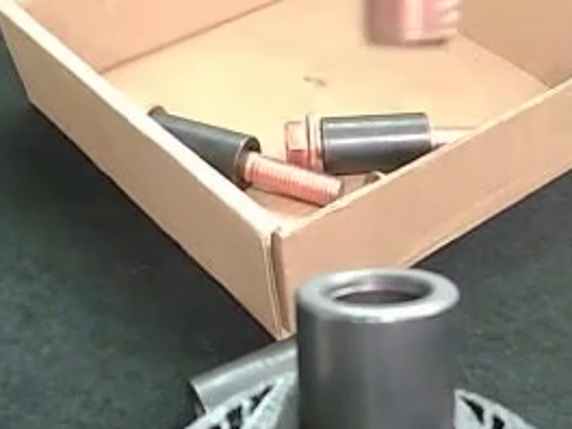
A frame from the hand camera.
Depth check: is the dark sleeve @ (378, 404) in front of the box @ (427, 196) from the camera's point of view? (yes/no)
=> yes
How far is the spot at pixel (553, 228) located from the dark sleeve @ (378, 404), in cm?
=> 22.3 cm
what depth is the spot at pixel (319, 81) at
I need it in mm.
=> 373 mm
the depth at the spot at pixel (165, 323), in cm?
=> 29.7 cm
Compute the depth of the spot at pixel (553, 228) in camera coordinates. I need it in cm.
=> 31.8 cm
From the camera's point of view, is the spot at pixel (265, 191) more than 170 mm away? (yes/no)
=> yes
